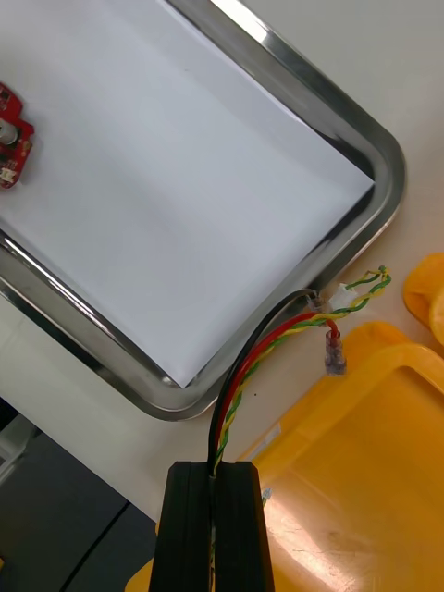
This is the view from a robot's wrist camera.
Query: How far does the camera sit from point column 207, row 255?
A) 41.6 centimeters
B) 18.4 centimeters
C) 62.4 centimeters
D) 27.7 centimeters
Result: D)
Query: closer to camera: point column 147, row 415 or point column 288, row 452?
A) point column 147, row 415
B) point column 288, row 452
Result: B)
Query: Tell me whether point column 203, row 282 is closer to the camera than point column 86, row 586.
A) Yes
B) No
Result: A)
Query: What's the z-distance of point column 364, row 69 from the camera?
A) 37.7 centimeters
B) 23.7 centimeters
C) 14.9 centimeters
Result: B)
